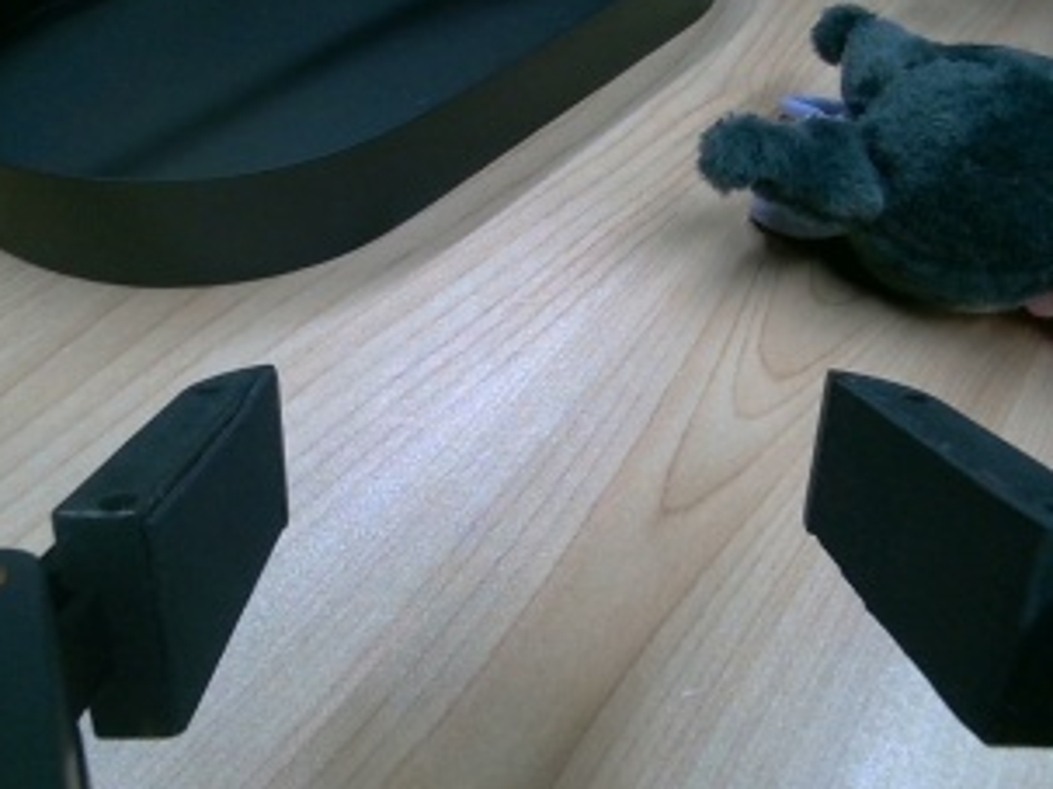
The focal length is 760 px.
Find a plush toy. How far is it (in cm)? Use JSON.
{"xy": [1009, 185], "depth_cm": 15.8}
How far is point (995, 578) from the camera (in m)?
0.068
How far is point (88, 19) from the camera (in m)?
0.235
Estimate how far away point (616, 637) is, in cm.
13.2
